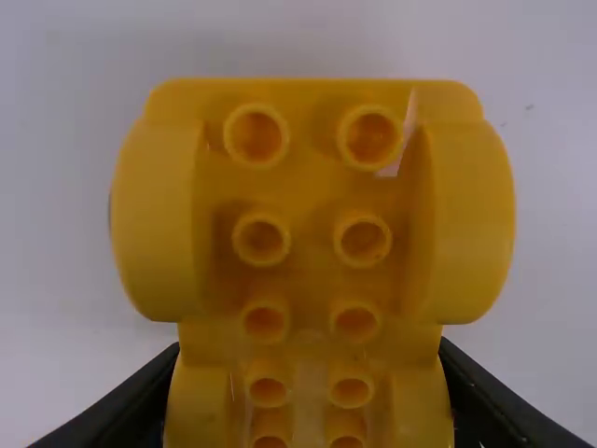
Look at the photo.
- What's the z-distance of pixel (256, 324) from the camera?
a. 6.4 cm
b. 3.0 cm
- a
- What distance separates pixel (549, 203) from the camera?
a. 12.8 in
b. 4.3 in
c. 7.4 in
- b
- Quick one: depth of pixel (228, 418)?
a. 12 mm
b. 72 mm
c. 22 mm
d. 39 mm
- b
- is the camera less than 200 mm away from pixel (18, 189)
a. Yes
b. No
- a
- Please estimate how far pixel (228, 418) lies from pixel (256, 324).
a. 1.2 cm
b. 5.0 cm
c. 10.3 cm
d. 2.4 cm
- d
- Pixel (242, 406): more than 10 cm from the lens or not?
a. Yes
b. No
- b
